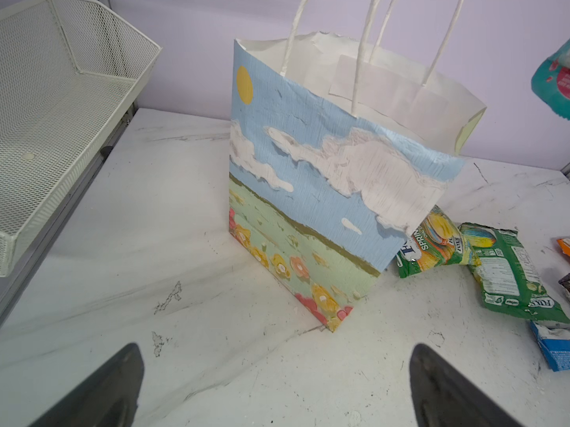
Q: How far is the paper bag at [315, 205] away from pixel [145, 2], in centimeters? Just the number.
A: 52.6
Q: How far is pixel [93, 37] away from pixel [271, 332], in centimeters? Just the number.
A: 45.9
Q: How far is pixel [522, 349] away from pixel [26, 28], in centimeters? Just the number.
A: 77.4
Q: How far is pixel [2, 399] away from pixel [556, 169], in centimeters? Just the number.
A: 121.8
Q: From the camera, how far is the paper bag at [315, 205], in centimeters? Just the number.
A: 25.5
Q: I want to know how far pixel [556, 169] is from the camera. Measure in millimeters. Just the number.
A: 779
